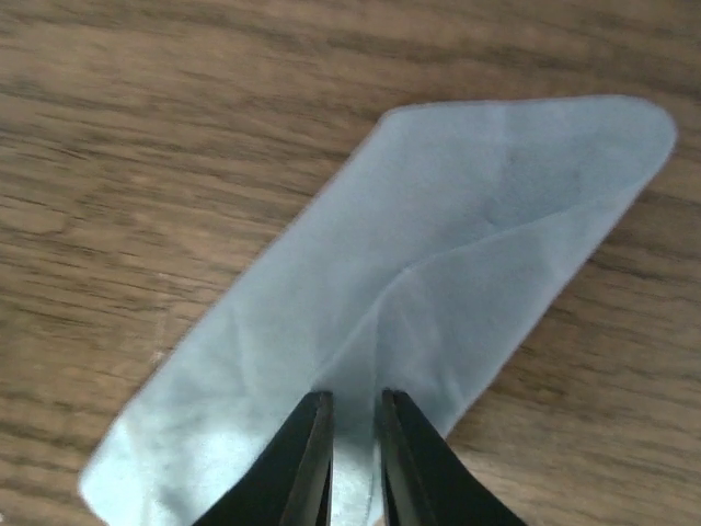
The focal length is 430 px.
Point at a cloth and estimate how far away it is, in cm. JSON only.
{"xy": [408, 284], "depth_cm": 8.8}
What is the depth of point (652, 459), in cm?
9.2
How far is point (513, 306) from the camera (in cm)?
8.7
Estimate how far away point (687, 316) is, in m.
0.084
